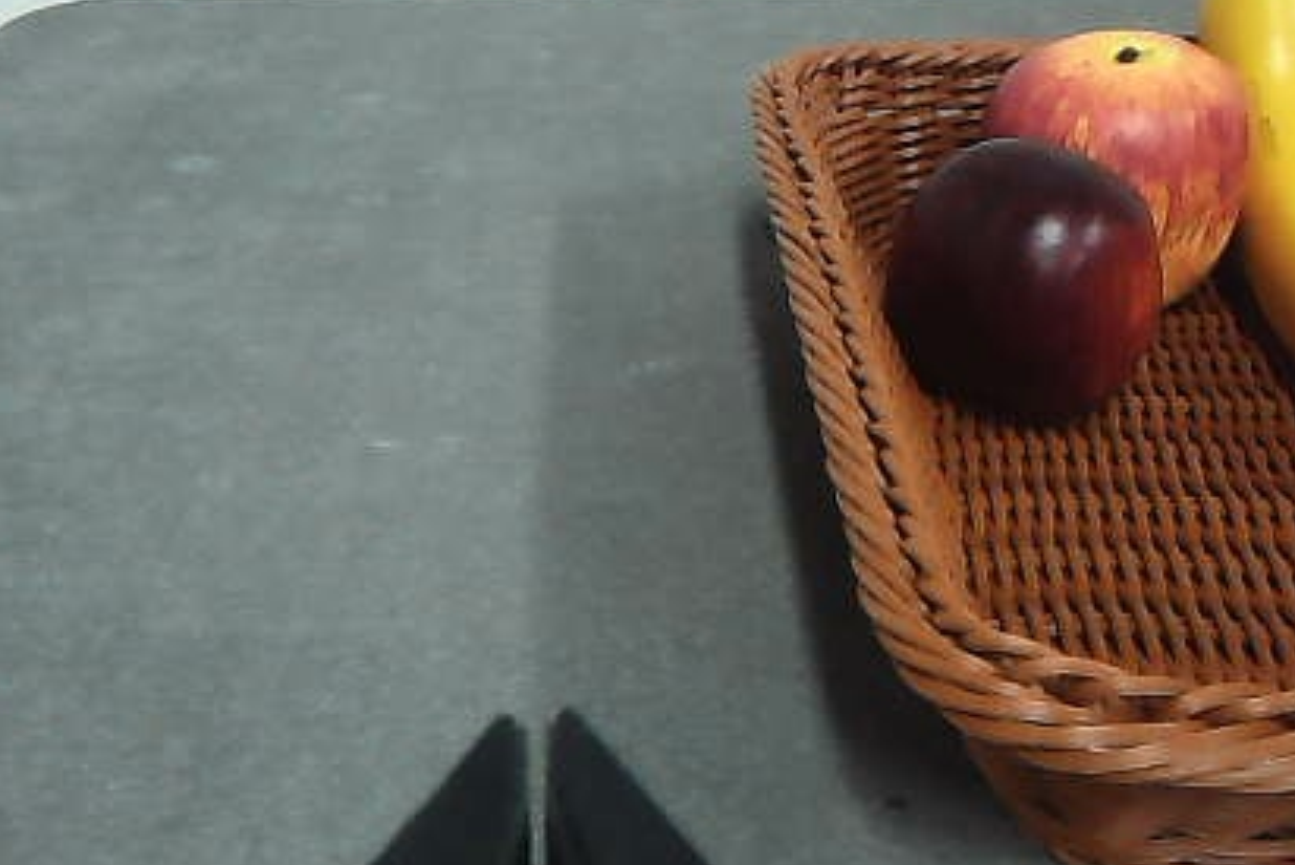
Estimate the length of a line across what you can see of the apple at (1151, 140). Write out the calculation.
True size ~ 6.6 cm
Endpoints: (1047, 41), (1234, 219)
Size in the image = sqrt((1234 - 1047)**2 + (219 - 41)**2) = 258 px
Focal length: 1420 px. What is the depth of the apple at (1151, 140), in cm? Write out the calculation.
Depth = focal length * true size / size in the image = 1420 * 6.6 / 258 = 36.3 cm
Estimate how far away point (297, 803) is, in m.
0.268
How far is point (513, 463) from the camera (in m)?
0.360
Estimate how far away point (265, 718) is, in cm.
28.7
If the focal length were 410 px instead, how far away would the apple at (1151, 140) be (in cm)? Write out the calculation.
Depth = focal length * true size / size in the image = 410 * 6.6 / 258 = 10.5 cm
